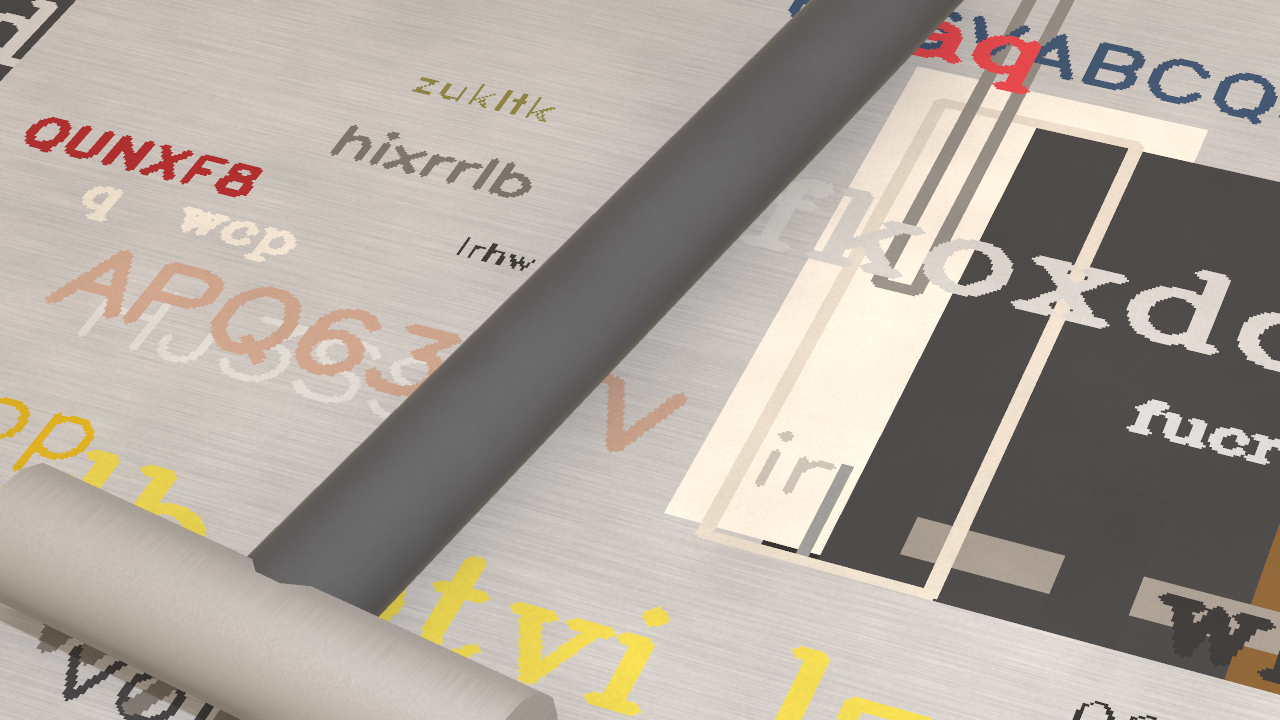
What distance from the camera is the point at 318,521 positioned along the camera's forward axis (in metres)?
0.56

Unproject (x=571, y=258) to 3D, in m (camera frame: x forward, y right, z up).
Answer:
(0.614, -0.014, 0.020)

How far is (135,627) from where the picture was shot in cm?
54.9

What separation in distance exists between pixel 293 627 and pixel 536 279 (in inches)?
4.11

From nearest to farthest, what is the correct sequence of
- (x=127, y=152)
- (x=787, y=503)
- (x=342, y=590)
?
(x=342, y=590) < (x=787, y=503) < (x=127, y=152)

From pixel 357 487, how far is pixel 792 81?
0.492 feet

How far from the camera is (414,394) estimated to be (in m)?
0.59

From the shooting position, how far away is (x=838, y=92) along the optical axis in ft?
2.18

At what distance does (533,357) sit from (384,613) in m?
0.06

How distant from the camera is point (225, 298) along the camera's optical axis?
646mm

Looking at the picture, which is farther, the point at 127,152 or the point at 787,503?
the point at 127,152

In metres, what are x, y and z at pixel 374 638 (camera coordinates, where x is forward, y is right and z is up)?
(0.536, -0.046, -0.048)

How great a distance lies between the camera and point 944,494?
0.60m

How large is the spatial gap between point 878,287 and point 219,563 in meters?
0.17

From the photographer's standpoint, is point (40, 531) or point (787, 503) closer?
point (40, 531)

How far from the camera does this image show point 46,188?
675 millimetres

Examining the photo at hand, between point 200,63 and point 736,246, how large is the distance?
0.454ft

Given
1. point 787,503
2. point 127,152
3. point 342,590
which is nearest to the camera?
point 342,590

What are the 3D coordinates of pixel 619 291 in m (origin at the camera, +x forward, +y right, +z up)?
(0.612, -0.004, 0.013)

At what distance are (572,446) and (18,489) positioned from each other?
110mm

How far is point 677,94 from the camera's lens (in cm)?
69.7

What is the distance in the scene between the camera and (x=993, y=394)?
2.035 ft
